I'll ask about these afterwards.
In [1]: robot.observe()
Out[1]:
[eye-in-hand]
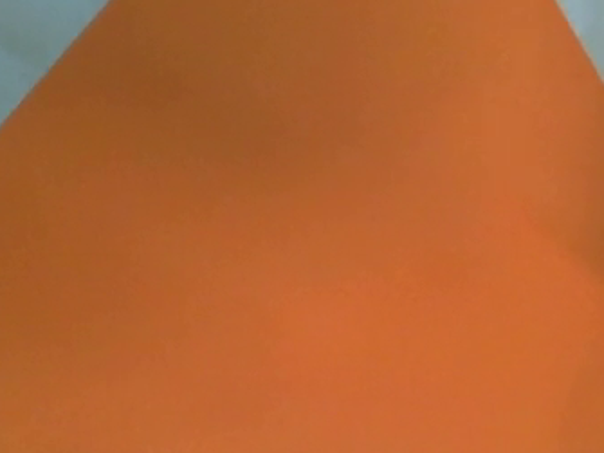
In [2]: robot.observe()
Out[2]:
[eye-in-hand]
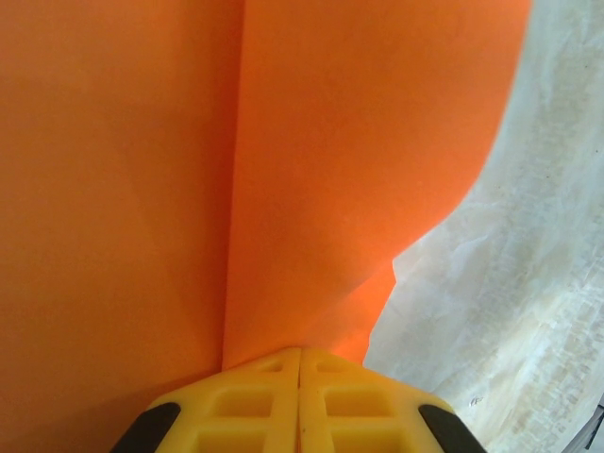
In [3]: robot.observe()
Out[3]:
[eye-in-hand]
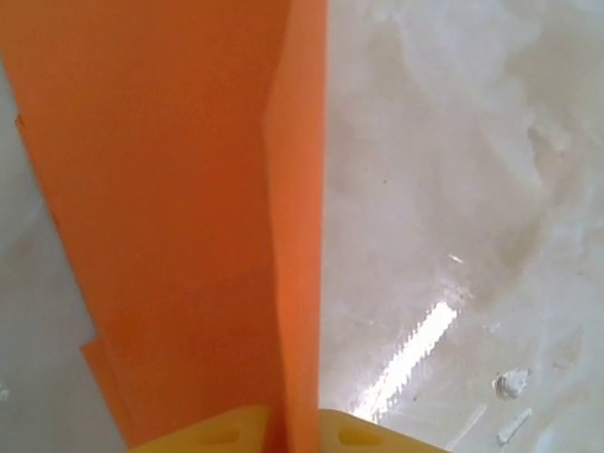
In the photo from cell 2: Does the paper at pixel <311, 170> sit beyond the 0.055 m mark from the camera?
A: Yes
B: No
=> A
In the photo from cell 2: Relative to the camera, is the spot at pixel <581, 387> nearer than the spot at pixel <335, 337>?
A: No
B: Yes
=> A
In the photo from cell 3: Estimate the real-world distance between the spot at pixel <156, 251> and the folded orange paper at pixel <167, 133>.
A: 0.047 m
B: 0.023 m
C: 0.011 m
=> B
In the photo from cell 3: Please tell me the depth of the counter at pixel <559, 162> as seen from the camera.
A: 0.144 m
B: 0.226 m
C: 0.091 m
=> A
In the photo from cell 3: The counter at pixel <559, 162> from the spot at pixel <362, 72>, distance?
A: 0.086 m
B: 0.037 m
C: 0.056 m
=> C
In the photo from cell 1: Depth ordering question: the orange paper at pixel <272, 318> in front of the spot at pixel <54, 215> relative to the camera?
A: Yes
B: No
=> B
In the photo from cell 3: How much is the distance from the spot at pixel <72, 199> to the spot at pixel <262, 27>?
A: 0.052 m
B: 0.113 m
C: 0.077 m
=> A
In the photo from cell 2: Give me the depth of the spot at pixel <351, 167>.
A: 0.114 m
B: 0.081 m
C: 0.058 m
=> B
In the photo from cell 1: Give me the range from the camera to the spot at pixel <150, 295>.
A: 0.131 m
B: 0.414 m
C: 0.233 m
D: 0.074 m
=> A
